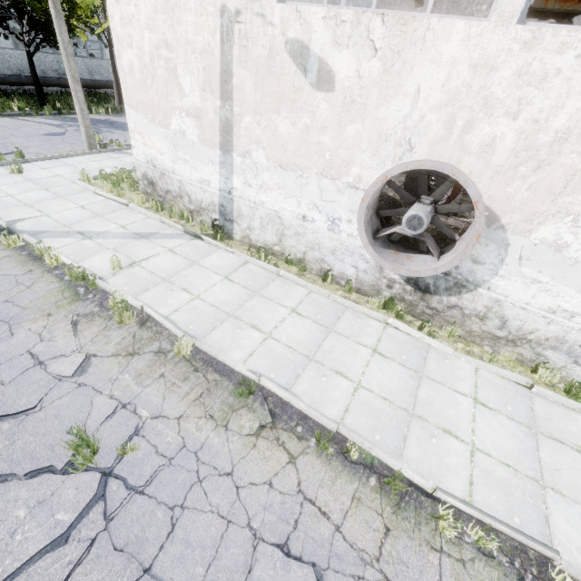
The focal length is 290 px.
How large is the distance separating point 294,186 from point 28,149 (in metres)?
13.7

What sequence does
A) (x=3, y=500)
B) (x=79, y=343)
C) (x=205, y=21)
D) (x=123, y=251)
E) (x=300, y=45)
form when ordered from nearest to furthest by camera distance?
(x=3, y=500) < (x=79, y=343) < (x=300, y=45) < (x=205, y=21) < (x=123, y=251)

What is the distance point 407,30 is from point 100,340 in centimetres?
755

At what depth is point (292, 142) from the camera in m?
6.64

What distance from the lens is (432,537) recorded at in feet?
12.1

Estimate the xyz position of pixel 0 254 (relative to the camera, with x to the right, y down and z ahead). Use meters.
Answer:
(-6.93, -0.86, 6.95)

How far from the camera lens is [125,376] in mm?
4883

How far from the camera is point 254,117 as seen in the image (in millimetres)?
6812

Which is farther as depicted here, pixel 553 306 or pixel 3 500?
pixel 553 306

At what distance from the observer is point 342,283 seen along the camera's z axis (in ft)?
25.5

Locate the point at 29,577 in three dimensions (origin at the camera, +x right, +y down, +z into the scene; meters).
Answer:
(-2.64, 2.91, 2.94)

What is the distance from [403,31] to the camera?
4805 mm

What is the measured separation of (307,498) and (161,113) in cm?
963

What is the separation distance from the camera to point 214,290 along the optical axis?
6.96m

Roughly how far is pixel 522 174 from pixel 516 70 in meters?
1.55

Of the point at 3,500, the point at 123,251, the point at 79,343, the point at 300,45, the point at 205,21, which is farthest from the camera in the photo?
the point at 123,251

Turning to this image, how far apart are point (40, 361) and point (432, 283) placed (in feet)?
25.3

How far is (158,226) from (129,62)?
14.3 feet

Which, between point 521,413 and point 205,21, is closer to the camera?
point 521,413

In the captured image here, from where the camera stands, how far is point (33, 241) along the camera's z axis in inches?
288

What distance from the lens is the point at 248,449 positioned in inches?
166

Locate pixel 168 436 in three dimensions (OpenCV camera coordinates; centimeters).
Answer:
(-177, 212, 422)
